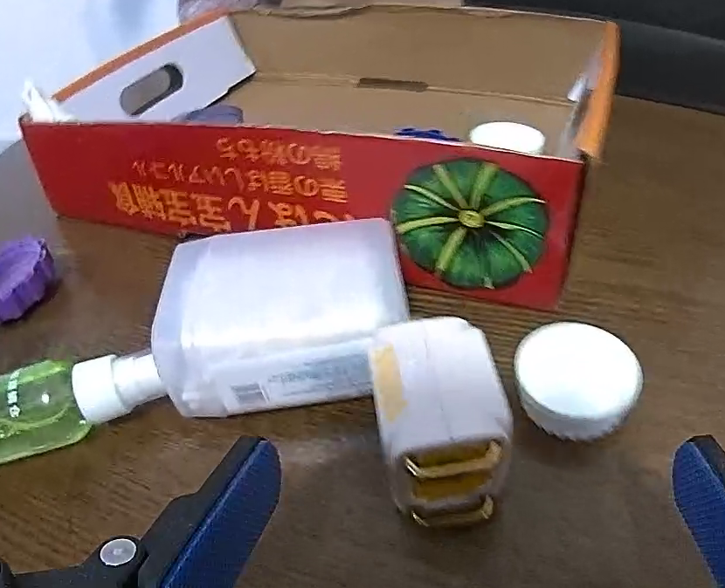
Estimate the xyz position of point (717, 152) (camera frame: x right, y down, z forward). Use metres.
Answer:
(0.234, -0.098, 0.293)

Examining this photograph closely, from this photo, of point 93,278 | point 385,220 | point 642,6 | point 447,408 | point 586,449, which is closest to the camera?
point 447,408

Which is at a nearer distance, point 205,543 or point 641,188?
point 205,543

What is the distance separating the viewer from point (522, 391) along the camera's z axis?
163 mm

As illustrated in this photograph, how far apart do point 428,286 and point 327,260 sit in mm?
55

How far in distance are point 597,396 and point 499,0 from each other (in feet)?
1.126

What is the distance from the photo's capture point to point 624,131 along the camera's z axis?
320mm

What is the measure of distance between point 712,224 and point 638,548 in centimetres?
18.8

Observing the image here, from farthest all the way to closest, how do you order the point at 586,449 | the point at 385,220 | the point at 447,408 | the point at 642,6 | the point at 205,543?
the point at 642,6 → the point at 385,220 → the point at 586,449 → the point at 447,408 → the point at 205,543

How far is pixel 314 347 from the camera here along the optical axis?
16.2 cm

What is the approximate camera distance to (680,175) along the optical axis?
0.273 m

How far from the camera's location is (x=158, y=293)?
24.2 cm

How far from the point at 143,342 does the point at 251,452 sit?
5.30 inches

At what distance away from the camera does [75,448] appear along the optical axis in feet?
0.589

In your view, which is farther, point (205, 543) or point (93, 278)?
point (93, 278)

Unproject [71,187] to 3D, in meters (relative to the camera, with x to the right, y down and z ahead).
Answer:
(-0.179, -0.061, 0.286)

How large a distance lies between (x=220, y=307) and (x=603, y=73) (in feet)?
0.633

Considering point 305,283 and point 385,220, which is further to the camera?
point 385,220

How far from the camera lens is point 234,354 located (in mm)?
162

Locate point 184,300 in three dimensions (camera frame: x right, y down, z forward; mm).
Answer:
(-60, 2, 174)

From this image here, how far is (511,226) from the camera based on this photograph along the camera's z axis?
181 mm

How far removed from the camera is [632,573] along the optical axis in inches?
4.81

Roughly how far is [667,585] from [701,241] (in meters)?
0.178
